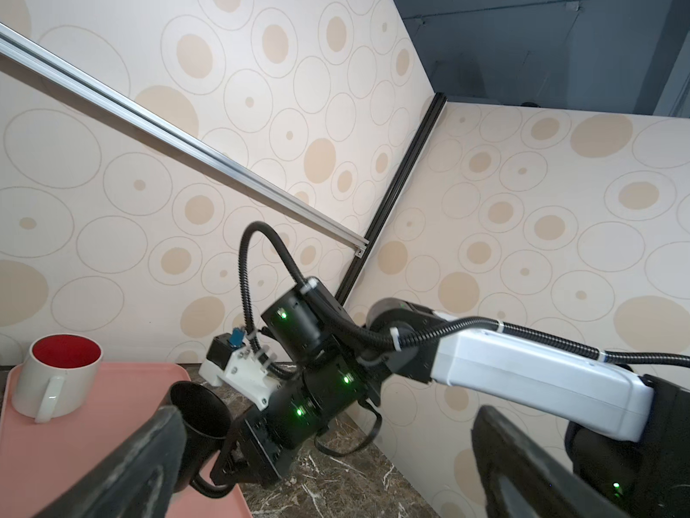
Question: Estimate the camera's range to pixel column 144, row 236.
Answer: About 51.8 centimeters from the camera.

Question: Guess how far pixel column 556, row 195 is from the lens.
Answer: Somewhere near 72.9 centimeters.

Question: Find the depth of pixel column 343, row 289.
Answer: I'd estimate 97.9 centimeters.

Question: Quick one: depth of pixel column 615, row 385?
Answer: Its depth is about 25.2 centimeters.

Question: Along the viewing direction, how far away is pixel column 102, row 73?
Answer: 39.2 centimeters from the camera.

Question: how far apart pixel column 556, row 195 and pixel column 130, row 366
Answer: That's roughly 99.8 centimeters.

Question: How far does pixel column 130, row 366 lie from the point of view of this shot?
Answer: 52.9 centimeters from the camera.

